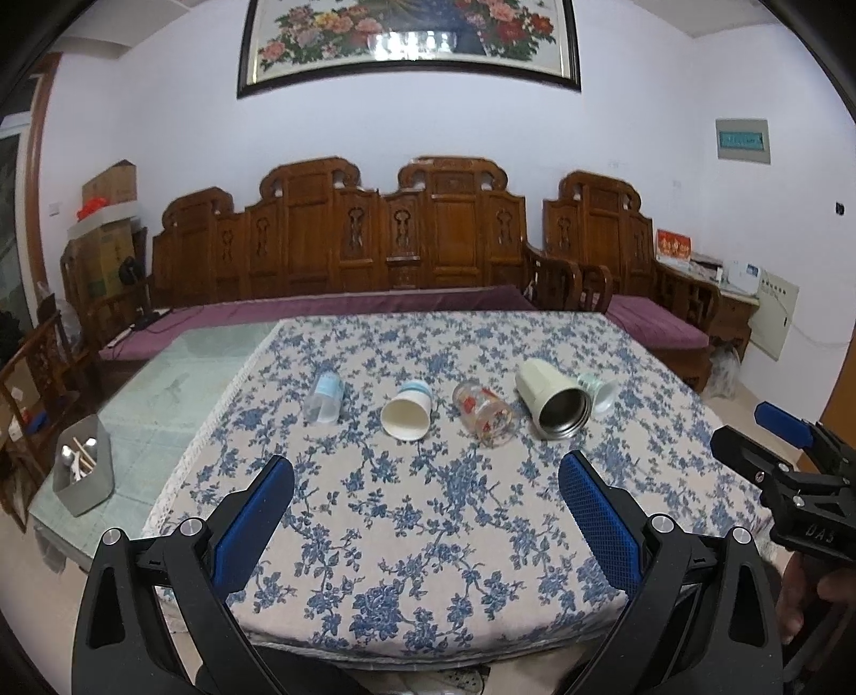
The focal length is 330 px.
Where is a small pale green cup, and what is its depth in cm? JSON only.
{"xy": [600, 391], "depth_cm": 49.7}
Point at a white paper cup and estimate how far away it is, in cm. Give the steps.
Position in the image: (408, 410)
Edge pixels: (393, 397), (428, 429)
Size in the image = √((428 - 393)² + (429 - 397)²) = 47 px
Physical size ≈ 6.7 cm
Distance = focal length × physical size / size in the image = 330 × 6.7 / 47 = 47.0 cm
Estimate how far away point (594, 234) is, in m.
1.473
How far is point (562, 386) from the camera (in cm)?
43.1
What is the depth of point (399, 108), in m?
1.231
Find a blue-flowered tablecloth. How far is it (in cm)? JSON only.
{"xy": [428, 524], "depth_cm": 34.2}
